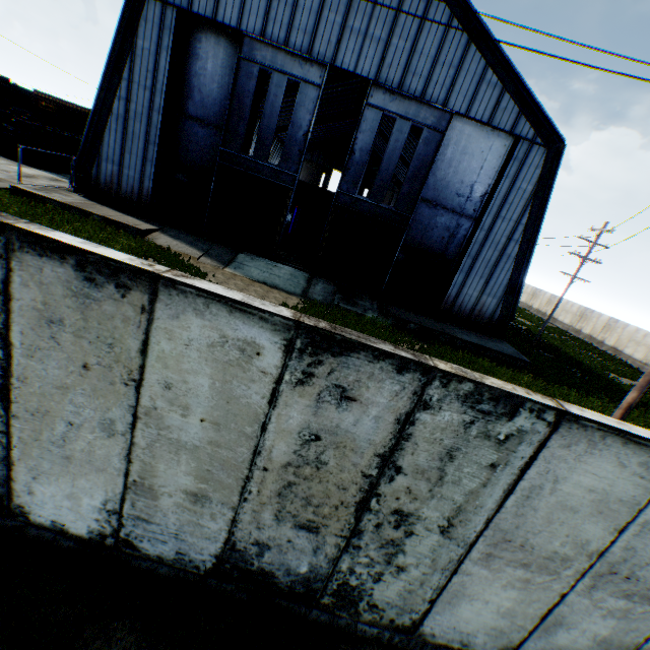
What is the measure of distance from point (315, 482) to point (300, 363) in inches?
52.5

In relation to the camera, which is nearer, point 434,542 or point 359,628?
point 434,542

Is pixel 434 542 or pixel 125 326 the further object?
pixel 434 542

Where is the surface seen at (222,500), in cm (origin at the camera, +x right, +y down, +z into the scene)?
(-108, 185, 343)

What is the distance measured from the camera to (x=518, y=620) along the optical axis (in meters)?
3.75

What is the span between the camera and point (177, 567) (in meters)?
3.82

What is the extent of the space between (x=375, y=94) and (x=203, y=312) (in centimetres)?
1889

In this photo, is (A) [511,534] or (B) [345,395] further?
(A) [511,534]

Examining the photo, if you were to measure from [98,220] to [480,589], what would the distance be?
2014cm

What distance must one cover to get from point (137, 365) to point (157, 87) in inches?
829

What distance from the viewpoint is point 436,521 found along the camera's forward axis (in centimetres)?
335

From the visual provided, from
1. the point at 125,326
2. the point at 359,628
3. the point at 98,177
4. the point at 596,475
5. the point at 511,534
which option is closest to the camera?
the point at 125,326

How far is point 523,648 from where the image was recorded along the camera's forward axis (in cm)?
390

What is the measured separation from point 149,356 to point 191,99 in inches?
818

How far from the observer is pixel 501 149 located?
17.5m

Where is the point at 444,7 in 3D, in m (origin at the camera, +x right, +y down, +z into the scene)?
(5.79, -15.40, 15.77)

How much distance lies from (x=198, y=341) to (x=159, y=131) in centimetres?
2048

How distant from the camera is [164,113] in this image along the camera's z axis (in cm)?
1783

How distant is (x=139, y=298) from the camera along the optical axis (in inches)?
108

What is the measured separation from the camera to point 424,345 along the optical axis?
51.5 feet

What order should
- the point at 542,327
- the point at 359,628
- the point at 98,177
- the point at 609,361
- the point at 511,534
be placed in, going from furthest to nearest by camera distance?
1. the point at 609,361
2. the point at 542,327
3. the point at 98,177
4. the point at 359,628
5. the point at 511,534

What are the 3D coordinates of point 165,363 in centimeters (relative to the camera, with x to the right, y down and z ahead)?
(-145, 34, 294)

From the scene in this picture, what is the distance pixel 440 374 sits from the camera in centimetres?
281
